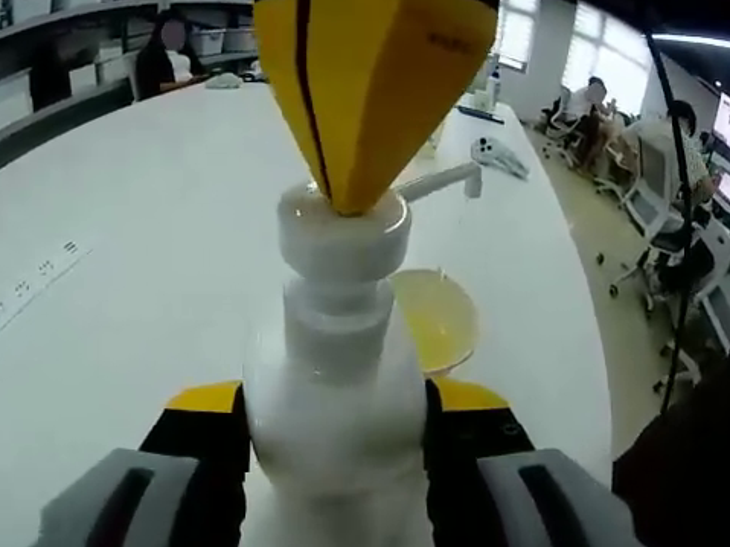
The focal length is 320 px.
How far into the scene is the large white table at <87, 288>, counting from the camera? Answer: 238 millimetres.
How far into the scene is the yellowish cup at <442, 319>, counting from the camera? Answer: 198 millimetres.
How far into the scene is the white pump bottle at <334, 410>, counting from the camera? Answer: 86 millimetres.
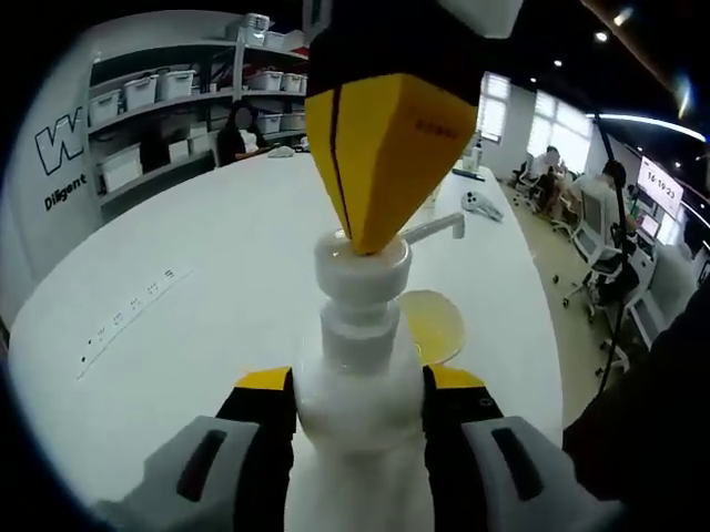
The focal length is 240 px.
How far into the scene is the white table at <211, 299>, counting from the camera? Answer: 276 millimetres.
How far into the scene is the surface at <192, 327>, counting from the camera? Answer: 235 millimetres.
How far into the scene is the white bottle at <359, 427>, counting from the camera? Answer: 83 millimetres.
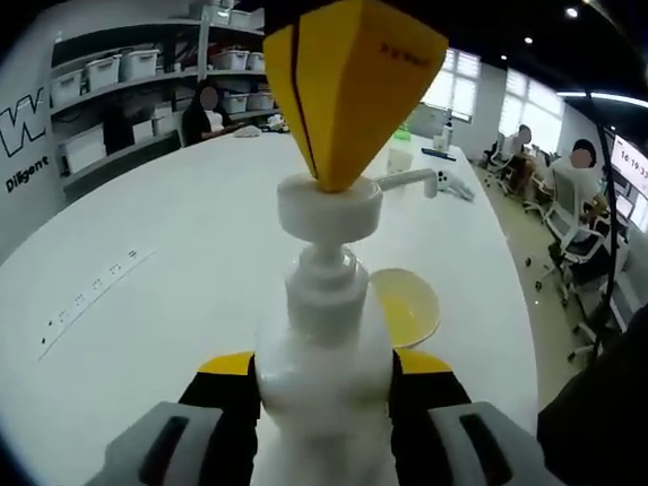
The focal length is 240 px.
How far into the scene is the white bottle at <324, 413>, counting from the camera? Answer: 80 millimetres.
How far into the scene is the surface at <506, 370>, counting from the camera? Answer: 188 millimetres.
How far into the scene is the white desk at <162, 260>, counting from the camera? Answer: 305 millimetres.
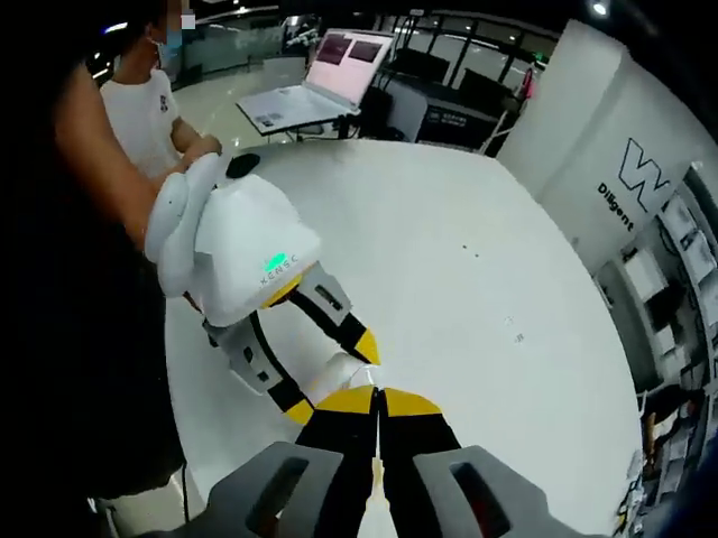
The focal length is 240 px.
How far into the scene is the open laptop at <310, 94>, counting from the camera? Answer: 557 millimetres.
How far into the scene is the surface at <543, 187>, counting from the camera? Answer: 1851 millimetres.
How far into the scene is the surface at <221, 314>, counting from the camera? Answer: 89 millimetres.
